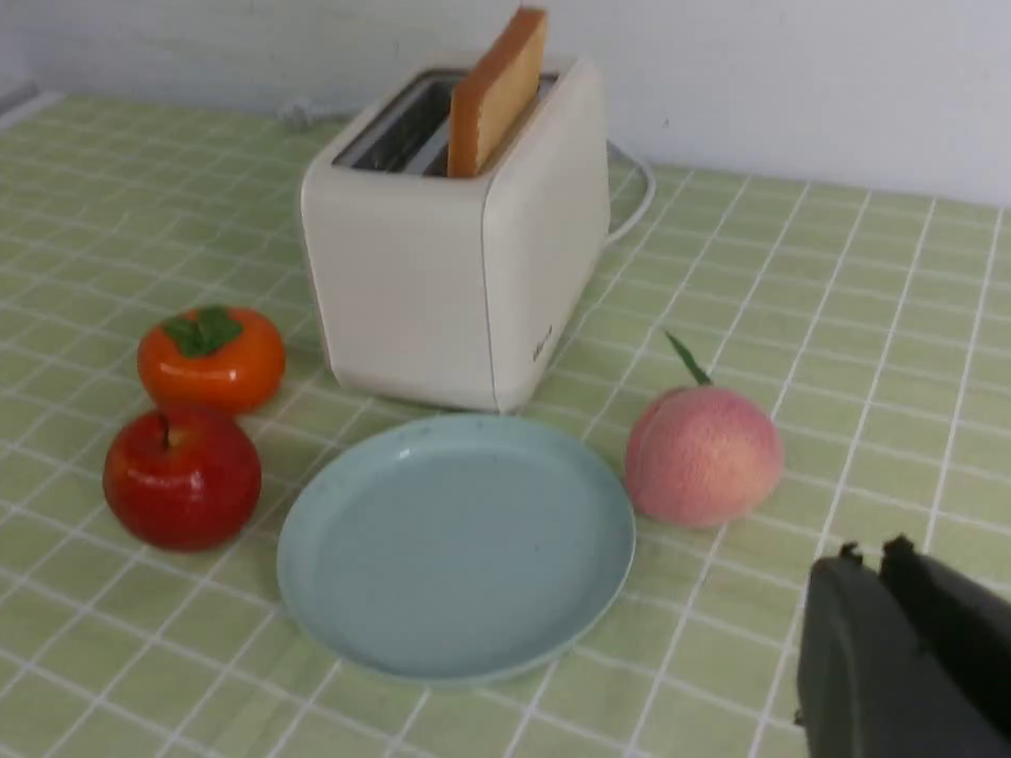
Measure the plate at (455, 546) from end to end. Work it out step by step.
Actual size ≈ 19.0 cm
Edges: (277, 554), (635, 539)
Apparent size = √((635 − 277)² + (554 − 539)²) = 358 px
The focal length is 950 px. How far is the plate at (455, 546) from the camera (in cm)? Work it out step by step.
Distance = focal length × actual size / apparent size = 950 × 19.0 / 358 = 50.4 cm
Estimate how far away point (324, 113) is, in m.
0.97
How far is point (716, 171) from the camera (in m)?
0.84
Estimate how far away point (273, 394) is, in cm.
64.3
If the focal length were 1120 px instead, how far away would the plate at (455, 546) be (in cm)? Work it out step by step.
Distance = focal length × actual size / apparent size = 1120 × 19.0 / 358 = 59.4 cm
